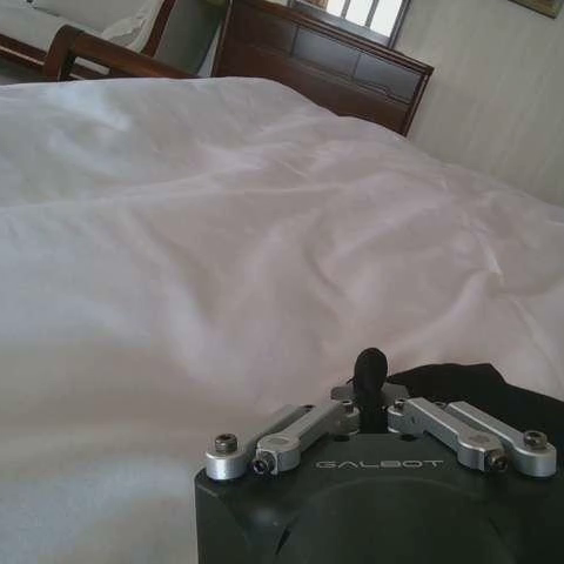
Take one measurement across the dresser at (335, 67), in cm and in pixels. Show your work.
Real span ≈ 114.6 cm
Edge pixels: (222, 32), (422, 95)
Span in pixels = √((422 - 222)² + (95 - 32)²) = 210 px
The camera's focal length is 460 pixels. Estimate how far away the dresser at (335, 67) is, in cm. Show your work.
Depth = focal length × real span / span in pixels = 460 × 114.6 / 210 = 251.0 cm
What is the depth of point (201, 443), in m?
0.17
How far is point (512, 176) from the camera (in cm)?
317.7
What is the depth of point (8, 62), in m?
2.78
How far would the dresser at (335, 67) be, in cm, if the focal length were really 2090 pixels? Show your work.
Depth = focal length × real span / span in pixels = 2090 × 114.6 / 210 = 1140.5 cm
